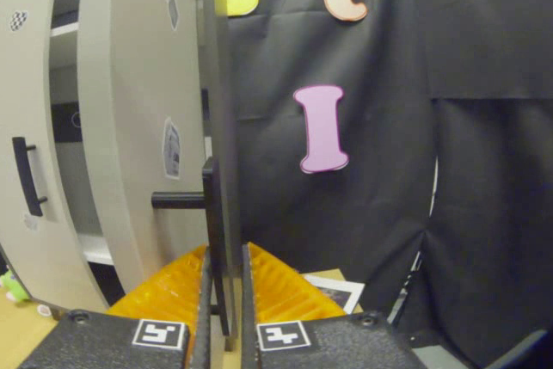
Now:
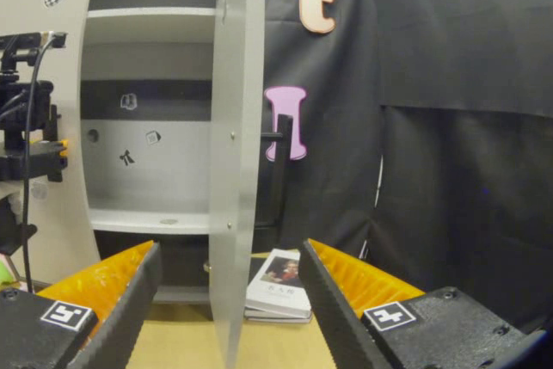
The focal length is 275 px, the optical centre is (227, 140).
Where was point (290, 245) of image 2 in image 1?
[333, 263]
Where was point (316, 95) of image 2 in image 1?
[355, 93]
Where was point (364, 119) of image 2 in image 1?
[413, 116]
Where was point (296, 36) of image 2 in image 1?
[325, 27]
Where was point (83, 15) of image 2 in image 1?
[47, 34]
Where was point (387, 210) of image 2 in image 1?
[443, 219]
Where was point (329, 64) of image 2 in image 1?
[367, 56]
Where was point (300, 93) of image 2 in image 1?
[336, 92]
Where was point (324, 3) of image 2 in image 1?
out of view
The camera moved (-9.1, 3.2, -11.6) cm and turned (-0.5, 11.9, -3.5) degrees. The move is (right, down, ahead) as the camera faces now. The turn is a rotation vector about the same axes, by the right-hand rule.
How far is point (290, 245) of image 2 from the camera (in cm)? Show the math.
Same point in image 1: (333, 263)
Lens distortion: too large to triangulate
Depth ≈ 109.9 cm
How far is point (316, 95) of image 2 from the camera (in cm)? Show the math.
Same point in image 1: (355, 93)
Lens distortion: too large to triangulate
Depth ≈ 104.1 cm
